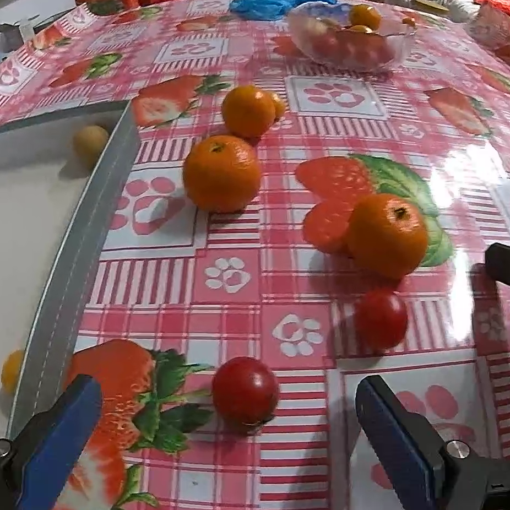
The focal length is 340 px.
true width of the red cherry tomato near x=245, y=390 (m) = 0.02
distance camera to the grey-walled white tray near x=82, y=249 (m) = 0.14
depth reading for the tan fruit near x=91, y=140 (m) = 0.18
